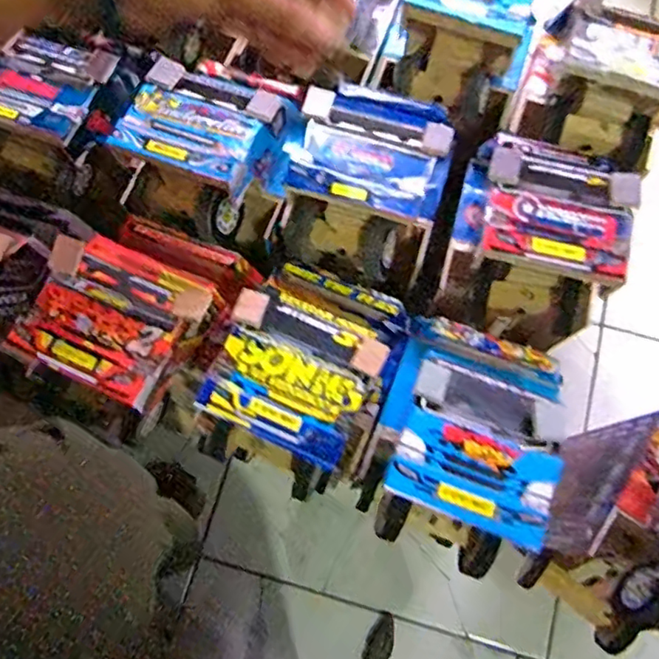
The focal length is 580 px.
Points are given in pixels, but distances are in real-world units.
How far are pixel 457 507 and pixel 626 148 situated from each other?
1.118 ft

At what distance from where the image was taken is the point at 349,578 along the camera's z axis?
2.136 feet

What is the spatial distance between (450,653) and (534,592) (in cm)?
11.4

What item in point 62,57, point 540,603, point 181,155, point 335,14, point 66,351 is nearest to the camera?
point 335,14

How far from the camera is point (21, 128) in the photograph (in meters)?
0.43

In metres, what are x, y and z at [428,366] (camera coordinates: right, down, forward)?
(0.066, 0.025, 0.389)

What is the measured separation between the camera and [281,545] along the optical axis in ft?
2.18

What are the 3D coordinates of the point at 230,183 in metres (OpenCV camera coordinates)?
(-0.073, -0.107, 0.428)

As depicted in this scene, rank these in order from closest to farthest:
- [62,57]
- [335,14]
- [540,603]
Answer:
[335,14]
[62,57]
[540,603]

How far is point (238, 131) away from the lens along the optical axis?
0.44m

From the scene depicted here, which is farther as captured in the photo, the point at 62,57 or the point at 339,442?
the point at 62,57

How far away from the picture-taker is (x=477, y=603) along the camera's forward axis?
64.4 centimetres

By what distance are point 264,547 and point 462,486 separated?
1.215 ft

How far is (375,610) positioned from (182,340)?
0.41 metres

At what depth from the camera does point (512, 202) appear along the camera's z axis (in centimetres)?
42.0

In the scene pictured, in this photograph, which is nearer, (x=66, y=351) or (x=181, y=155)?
(x=66, y=351)

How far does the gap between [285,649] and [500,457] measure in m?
0.40

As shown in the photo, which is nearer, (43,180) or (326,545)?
(43,180)

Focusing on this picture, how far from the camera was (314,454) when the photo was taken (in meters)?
0.37

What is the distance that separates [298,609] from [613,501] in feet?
1.19

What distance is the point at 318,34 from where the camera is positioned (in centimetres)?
33.1

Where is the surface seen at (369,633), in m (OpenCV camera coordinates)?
(0.044, 0.331, 0.635)

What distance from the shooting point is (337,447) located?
0.37m
